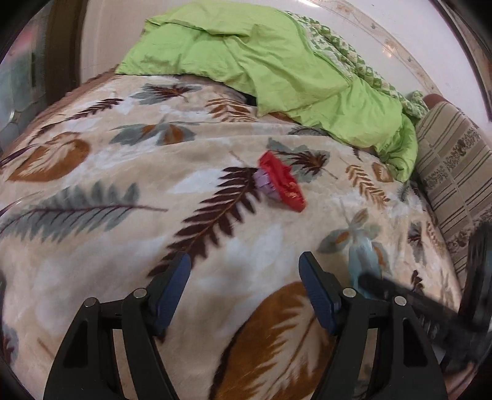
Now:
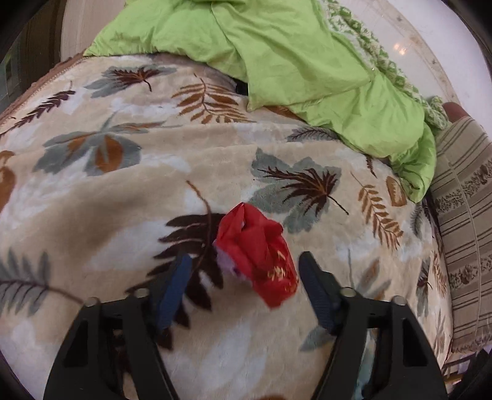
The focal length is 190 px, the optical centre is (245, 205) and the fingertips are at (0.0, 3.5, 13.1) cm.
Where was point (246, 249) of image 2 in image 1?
[275, 167]
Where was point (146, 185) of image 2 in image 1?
[209, 149]
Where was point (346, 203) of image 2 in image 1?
[335, 173]
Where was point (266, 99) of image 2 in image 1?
[270, 107]
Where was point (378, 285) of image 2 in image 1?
[370, 226]
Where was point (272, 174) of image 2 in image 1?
[280, 153]
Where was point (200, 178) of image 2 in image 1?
[238, 150]
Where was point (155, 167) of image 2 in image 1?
[212, 140]
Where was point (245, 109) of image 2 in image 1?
[255, 115]
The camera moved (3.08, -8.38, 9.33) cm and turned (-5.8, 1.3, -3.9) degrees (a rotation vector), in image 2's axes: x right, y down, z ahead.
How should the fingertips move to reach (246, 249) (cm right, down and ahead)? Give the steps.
In image 1: (275, 167)
Lens distortion: small
Corrected for the turn = (275, 167) rotated by (5.8, -1.3, 3.9) degrees = (275, 149)
Shift in y = 149 - 249 = -100 px
Pixels from centre = 149 - 205 = -56 px
Depth = (focal length * move down - pixels from centre * move ahead) / shift = (190 * (-8.38) - (-56) * 9.33) / (-100) = (-1592.2 - (-522.48)) / (-100) = -1069.72 / (-100) = 10.7 cm
Right of the camera = (x - centre x) * depth / focal length = (246 - 245) * 10.7 / 190 = 0.1 cm
Down from the camera = (y - centre y) * depth / focal length = (249 - 205) * 10.7 / 190 = 2.5 cm
From the fingertips = (right, down, depth) - fingertips = (0.1, 2.5, 10.7) - (0.0, 3.5, 13.1) = (0.1, -1.0, -2.4) cm
Between the fingers? maybe
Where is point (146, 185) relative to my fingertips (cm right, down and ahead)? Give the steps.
In image 1: (209, 149)
Lens distortion: too large to triangulate
Depth by eye ≈ 13.9 cm
Right of the camera ≈ -8.0 cm
Down from the camera ≈ -1.6 cm
From the fingertips = (right, down, depth) - fingertips = (-8.0, -1.6, 13.9) - (0.0, 3.5, 13.1) = (-8.0, -5.1, 0.8) cm
Between the fingers? no
